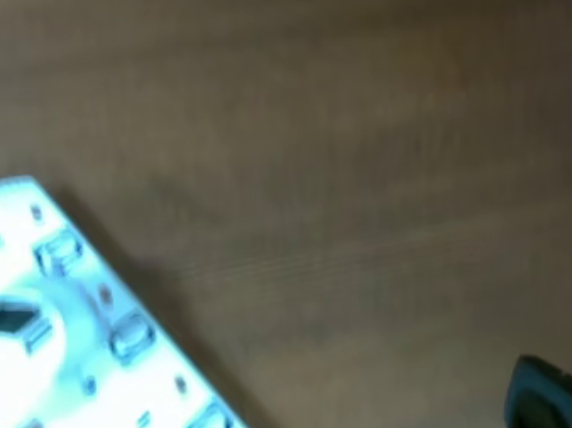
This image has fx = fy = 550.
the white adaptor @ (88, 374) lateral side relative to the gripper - left
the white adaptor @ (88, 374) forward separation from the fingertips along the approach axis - 0.12 meters
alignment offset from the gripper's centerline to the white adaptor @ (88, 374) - left 0.07 meters, down 0.11 meters
